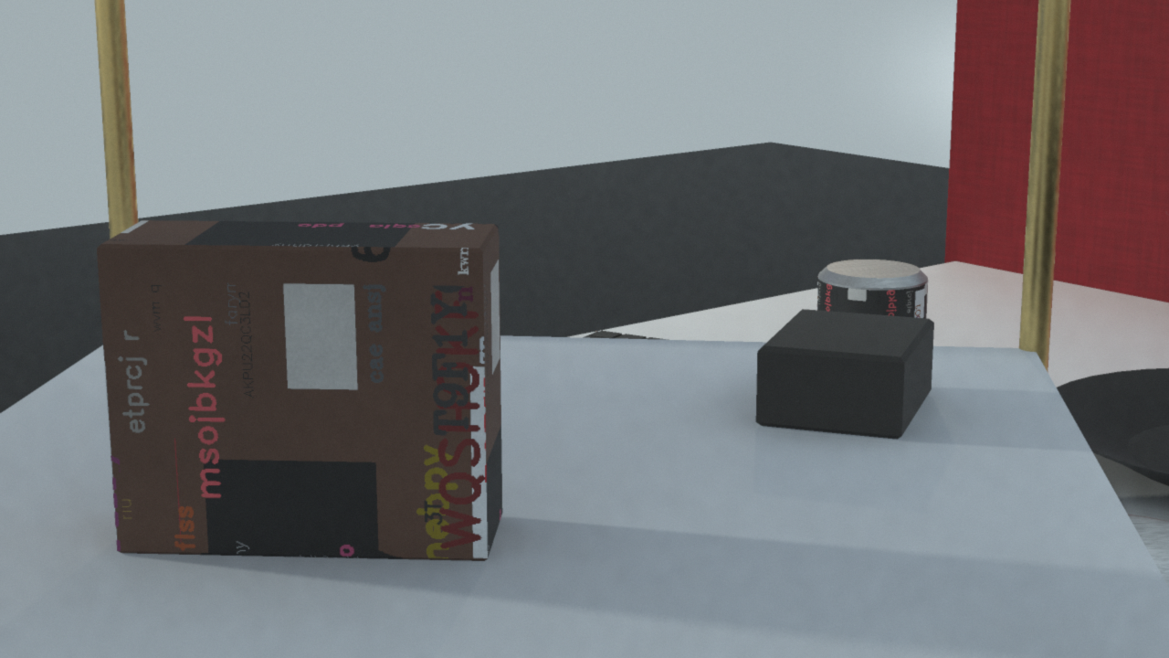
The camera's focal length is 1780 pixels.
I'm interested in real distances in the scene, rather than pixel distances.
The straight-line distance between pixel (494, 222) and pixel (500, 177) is 904 millimetres.
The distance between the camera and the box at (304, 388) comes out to 381 millimetres.
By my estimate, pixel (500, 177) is 6405 millimetres from the camera.
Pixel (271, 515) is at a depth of 389 millimetres.
